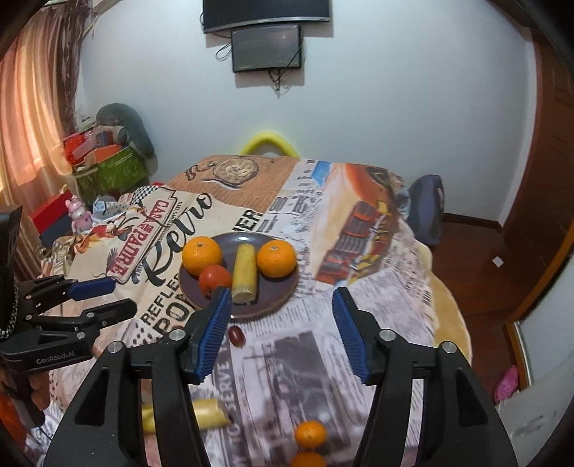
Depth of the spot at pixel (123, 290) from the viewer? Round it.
About 13 inches

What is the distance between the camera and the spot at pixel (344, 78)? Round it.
About 39 inches

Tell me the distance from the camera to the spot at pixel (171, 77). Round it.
About 41 inches

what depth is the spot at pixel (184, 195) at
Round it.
About 21 inches

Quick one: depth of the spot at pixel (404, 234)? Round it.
About 17 inches

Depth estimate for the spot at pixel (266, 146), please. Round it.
About 51 inches

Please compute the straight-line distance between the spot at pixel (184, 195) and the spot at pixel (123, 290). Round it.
About 12 inches

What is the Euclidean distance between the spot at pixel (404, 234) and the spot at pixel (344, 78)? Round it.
About 41 inches

